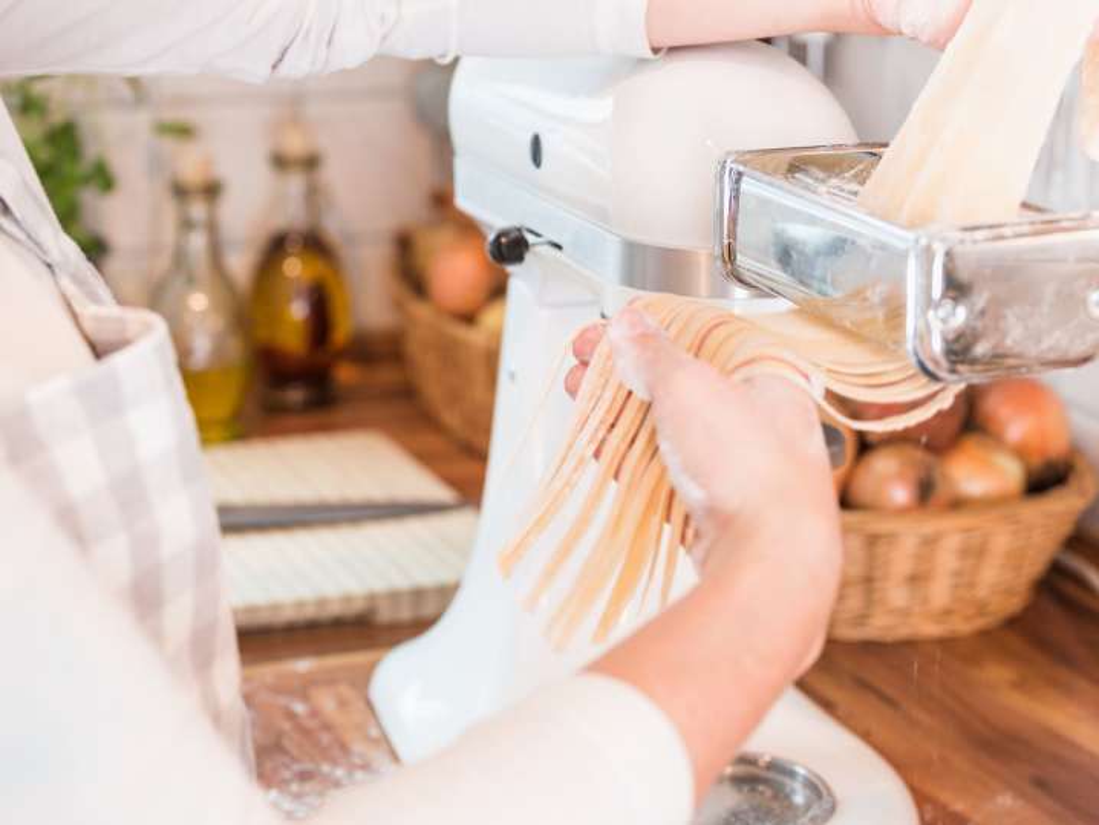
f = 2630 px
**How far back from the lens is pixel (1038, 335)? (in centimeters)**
120cm

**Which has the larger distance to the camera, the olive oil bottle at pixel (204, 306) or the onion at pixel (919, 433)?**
the olive oil bottle

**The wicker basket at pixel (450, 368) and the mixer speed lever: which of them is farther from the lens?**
the wicker basket

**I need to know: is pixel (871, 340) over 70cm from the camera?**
yes

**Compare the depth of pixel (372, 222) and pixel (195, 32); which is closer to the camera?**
pixel (195, 32)

